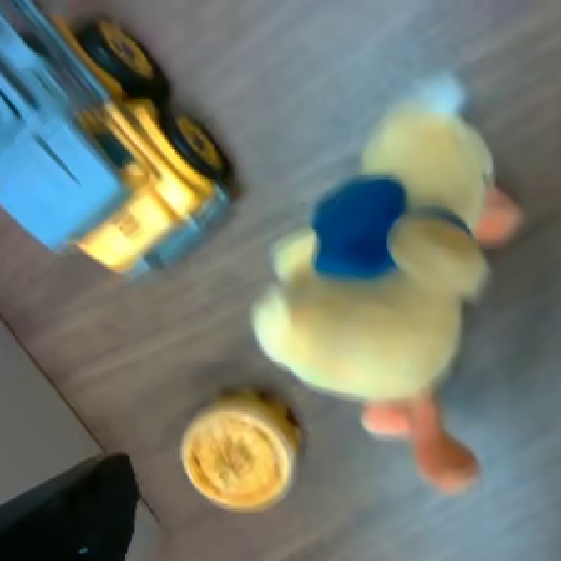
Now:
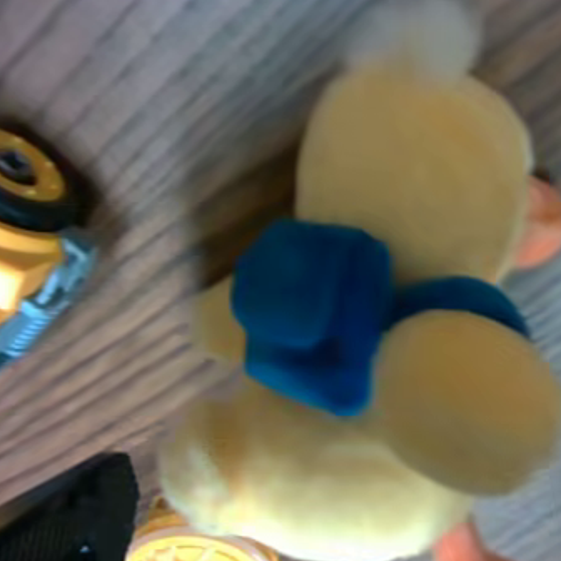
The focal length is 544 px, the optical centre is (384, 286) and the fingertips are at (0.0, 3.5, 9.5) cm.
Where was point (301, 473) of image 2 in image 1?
[338, 317]
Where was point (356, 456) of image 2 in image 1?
[369, 314]
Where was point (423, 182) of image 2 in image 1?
[427, 159]
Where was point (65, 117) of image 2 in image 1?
[223, 122]
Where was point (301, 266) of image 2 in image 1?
[353, 196]
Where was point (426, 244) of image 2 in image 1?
[426, 189]
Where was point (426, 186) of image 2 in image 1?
[426, 164]
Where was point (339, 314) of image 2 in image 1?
[370, 218]
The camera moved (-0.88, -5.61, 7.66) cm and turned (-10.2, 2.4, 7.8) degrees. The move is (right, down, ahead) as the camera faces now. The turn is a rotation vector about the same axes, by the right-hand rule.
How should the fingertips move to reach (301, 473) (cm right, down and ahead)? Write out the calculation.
Match in image 1: (338, 317)
Lens distortion: small
Without the rotation = (338, 317) rotated by (10.2, -2.4, -7.8) degrees = (313, 228)
Parallax in y = 228 - 473 = -245 px
Pixels from centre = 228 - 286 = -58 px
Depth = (focal length · move down - pixels from centre · move ahead) / parallax = (544 · (-5.61) - (-58) · 7.66) / (-245) = (-3051.84 - (-444.28)) / (-245) = -2607.56 / (-245) = 10.6 cm
Right of the camera = (x - centre x) · depth / focal length = (301 - 384) · 10.6 / 544 = -1.6 cm
Down from the camera = (y - centre y) · depth / focal length = (473 - 286) · 10.6 / 544 = 3.6 cm
Offset = (right, down, depth) - fingertips = (-1.6, 3.6, 10.6) - (0.0, 3.5, 9.5) = (-1.6, 0.1, 1.1) cm
Would the fingertips close on that exact spot? maybe
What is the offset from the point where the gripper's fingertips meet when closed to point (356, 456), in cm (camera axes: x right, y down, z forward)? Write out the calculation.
Match in image 1: (369, 314)
Lens distortion: small
Without the rotation = (369, 314) rotated by (10.2, -2.4, -7.8) degrees = (343, 220)
Parallax in y = 220 - 456 = -236 px
Pixels from centre = 220 - 286 = -66 px
Depth = (focal length · move down - pixels from centre · move ahead) / parallax = (544 · (-5.61) - (-66) · 7.66) / (-236) = (-3051.84 - (-505.56)) / (-236) = -2546.28 / (-236) = 10.8 cm
Right of the camera = (x - centre x) · depth / focal length = (356 - 384) · 10.8 / 544 = -0.6 cm
Down from the camera = (y - centre y) · depth / focal length = (456 - 286) · 10.8 / 544 = 3.4 cm
Offset = (right, down, depth) - fingertips = (-0.6, 3.4, 10.8) - (0.0, 3.5, 9.5) = (-0.6, -0.1, 1.3) cm
Would the fingertips close on that exact spot? maybe
